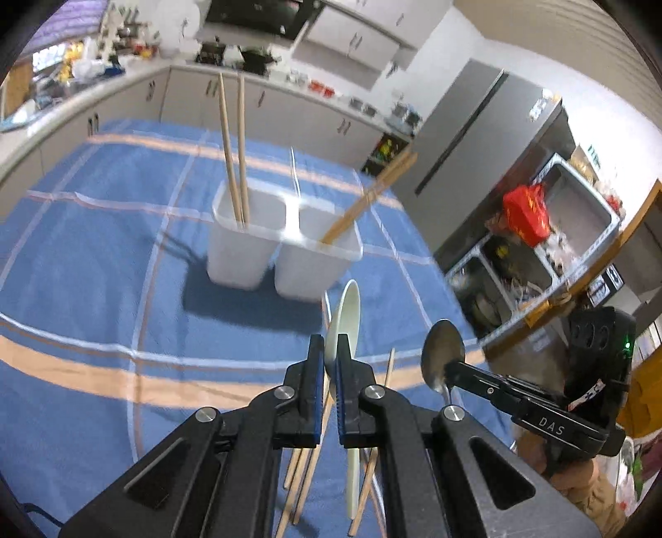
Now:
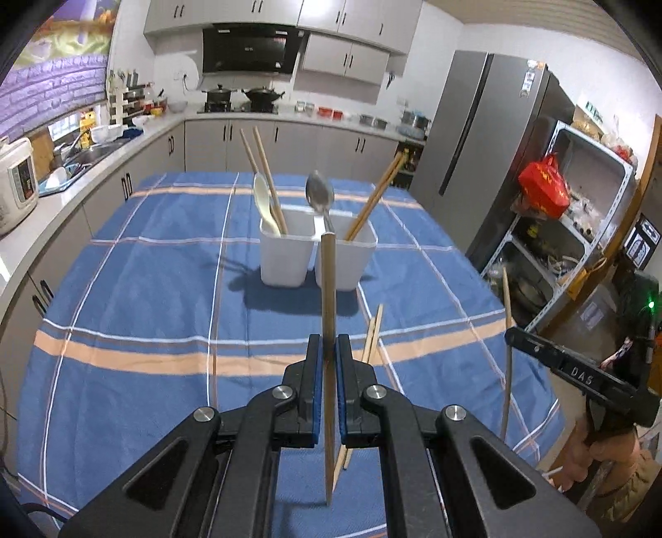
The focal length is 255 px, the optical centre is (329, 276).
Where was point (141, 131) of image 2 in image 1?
[123, 71]
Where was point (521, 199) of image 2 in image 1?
[498, 218]
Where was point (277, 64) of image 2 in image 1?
[282, 29]
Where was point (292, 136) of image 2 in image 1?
[277, 104]
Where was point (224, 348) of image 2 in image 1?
[151, 365]
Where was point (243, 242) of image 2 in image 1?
[193, 218]
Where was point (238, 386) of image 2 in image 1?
[166, 420]
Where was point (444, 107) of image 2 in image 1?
[442, 110]
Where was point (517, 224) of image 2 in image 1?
[487, 241]
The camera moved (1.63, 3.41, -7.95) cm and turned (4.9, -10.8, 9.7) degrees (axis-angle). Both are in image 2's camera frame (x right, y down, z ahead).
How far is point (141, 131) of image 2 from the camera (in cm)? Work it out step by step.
Match in image 1: (123, 71)
Lens distortion: too large to triangulate
Depth ~ 102.0 cm
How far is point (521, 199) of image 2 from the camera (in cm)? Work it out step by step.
Match in image 1: (498, 218)
Lens distortion: too large to triangulate
Depth ~ 119.7 cm
